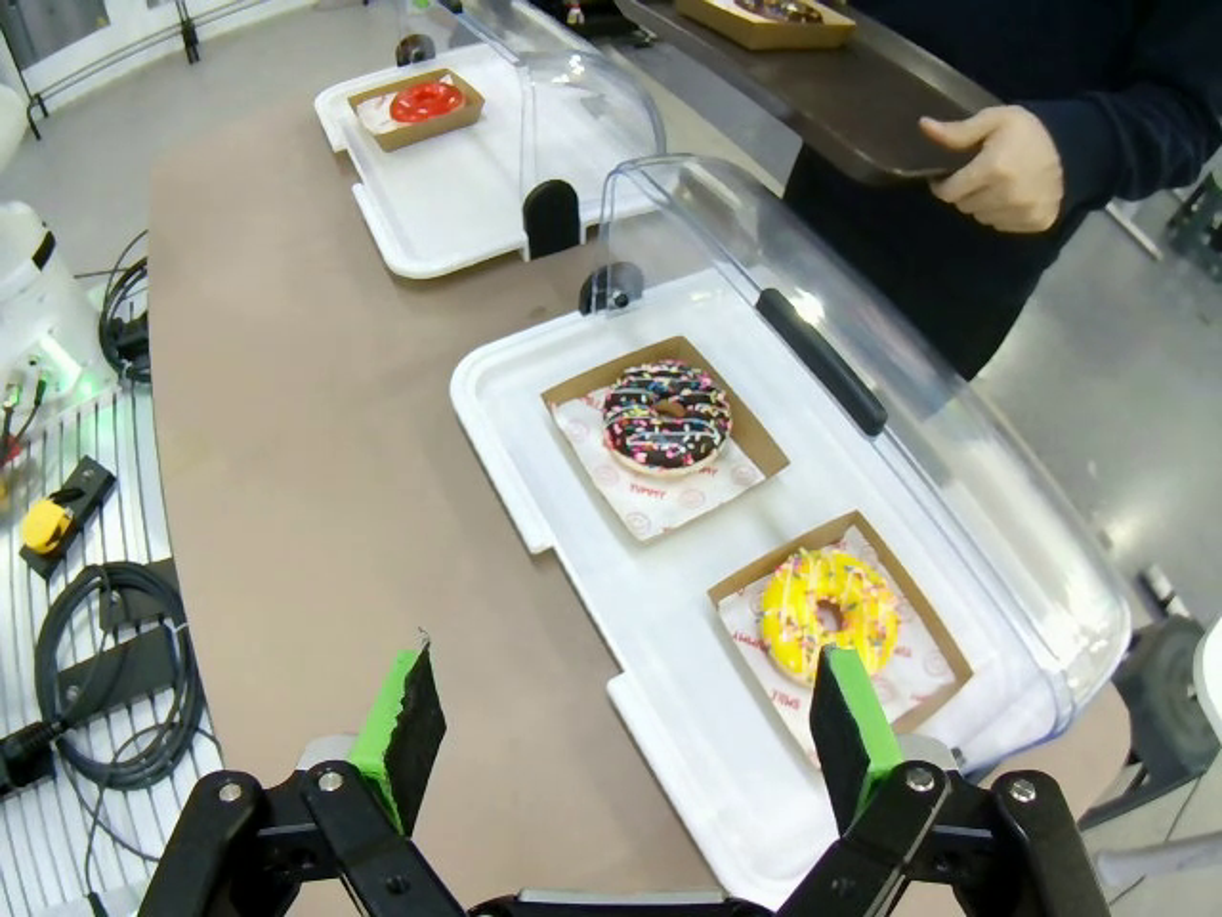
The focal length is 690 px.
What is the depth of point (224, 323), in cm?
58.2
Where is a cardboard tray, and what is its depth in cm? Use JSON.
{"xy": [405, 134], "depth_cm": 70.9}
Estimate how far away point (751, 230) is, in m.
0.394
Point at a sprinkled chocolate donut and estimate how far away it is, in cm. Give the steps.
Location: (663, 411)
Opposite edges: (604, 417), (730, 417)
Size in the image = 730 - 604 = 126 px
True size ≈ 9.1 cm
Depth = focal length * true size / size in the image = 690 * 9.1 / 126 = 49.8 cm
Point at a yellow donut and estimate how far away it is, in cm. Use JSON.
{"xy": [829, 581], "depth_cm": 42.8}
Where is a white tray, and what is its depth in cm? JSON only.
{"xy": [749, 797], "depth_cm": 38.5}
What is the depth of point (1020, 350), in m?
1.830
